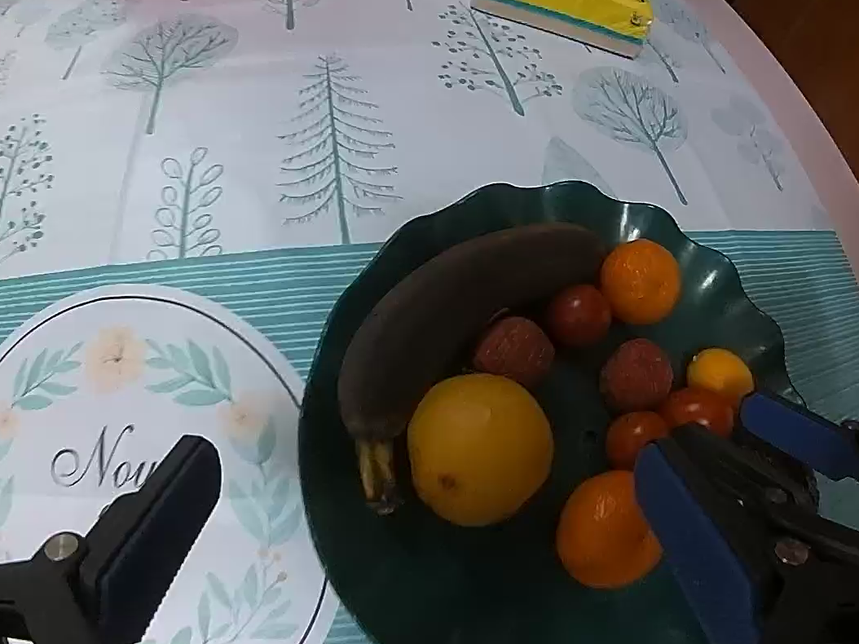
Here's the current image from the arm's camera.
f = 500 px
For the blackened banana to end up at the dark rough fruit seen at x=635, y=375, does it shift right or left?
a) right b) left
a) right
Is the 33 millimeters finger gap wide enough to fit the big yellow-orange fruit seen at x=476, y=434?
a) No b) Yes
a) No
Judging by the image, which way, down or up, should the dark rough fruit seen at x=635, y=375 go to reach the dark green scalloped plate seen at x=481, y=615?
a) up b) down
b) down
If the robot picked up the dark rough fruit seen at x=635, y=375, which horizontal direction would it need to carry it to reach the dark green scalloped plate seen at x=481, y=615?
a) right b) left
b) left
